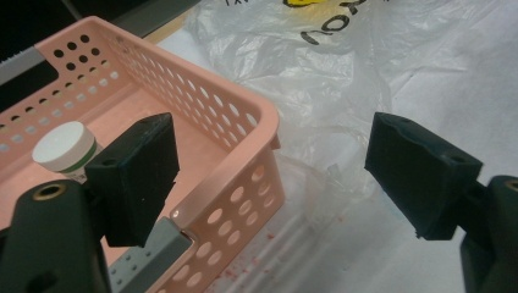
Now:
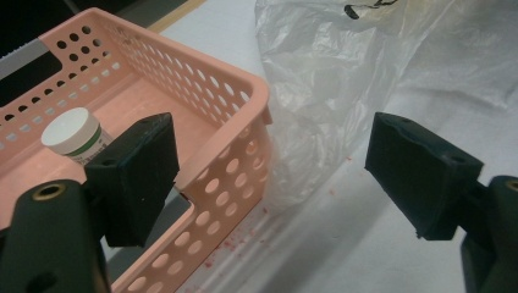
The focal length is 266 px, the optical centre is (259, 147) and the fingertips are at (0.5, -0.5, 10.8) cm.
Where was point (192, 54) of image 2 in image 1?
[193, 70]
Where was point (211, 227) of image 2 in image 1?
[212, 257]
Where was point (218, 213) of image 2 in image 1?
[219, 242]
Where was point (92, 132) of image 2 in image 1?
[87, 149]
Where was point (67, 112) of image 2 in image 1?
[61, 126]
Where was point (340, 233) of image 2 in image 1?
[349, 265]
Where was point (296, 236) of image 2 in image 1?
[302, 266]
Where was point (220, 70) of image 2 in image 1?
[224, 89]
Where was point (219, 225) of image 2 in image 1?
[220, 254]
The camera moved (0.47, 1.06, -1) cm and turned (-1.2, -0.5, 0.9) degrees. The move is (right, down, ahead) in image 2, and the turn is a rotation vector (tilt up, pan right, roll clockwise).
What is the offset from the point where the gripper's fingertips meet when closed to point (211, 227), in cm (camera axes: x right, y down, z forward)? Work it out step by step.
Same point in image 1: (212, 257)
Lens distortion: small
Without the rotation = (212, 257) rotated by (1.2, 0.5, -0.9) degrees = (216, 251)
Shift in y = 251 - 227 = 24 px
Pixels from centre = 251 - 147 = 104 px
Depth = (focal length * move down - pixels from centre * move ahead) / shift = (266 * 1.06 - 104 * (-1)) / 24 = (281.96 - (-104)) / 24 = 385.96 / 24 = 16.1 cm
Right of the camera = (x - centre x) * depth / focal length = (211 - 259) * 16.1 / 266 = -2.9 cm
Down from the camera = (y - centre y) * depth / focal length = (227 - 147) * 16.1 / 266 = 4.8 cm
Offset = (right, down, depth) - fingertips = (-2.9, 4.8, 16.1) - (0.5, -0.5, 10.8) = (-3.4, 5.3, 5.3) cm
Between the fingers? no
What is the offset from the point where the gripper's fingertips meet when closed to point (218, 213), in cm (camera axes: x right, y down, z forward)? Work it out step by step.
Same point in image 1: (219, 242)
Lens distortion: small
Without the rotation = (219, 242) rotated by (1.2, 0.5, -0.9) degrees = (223, 236)
Shift in y = 236 - 213 = 23 px
Pixels from centre = 236 - 147 = 89 px
Depth = (focal length * move down - pixels from centre * move ahead) / shift = (266 * 1.06 - 89 * (-1)) / 23 = (281.96 - (-89)) / 23 = 370.96 / 23 = 16.1 cm
Right of the camera = (x - centre x) * depth / focal length = (218 - 259) * 16.1 / 266 = -2.5 cm
Down from the camera = (y - centre y) * depth / focal length = (213 - 147) * 16.1 / 266 = 4.0 cm
Offset = (right, down, depth) - fingertips = (-2.5, 4.0, 16.1) - (0.5, -0.5, 10.8) = (-3.0, 4.5, 5.3) cm
Between the fingers? no
